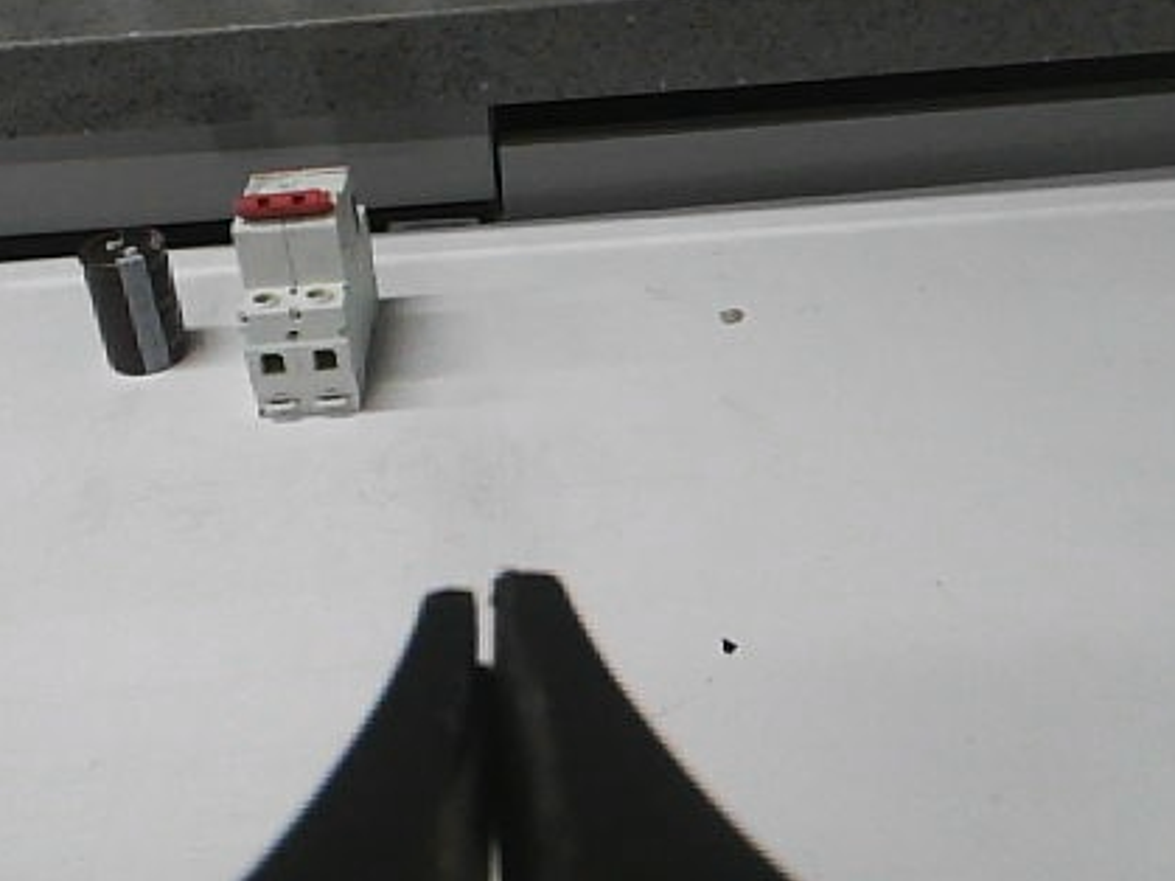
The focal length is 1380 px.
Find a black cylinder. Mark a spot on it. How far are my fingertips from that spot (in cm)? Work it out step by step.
Where the fingertips would meet: at (514, 691), depth ≈ 11.7 cm
Black cylinder: at (130, 281), depth ≈ 48.5 cm
Ahead = object depth - fingertip depth = 48.5 - 11.7 = 36.8 cm
Right of the fingertips ≈ -12.5 cm
Down from the fingertips ≈ -4.3 cm
Straight-line distance = √(ahead² + right² + down²) = √(36.8² + (-12.5)² + (-4.3)²) = 39.1 cm
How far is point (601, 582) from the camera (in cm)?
38.1
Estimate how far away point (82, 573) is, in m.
0.406
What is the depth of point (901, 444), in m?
0.423
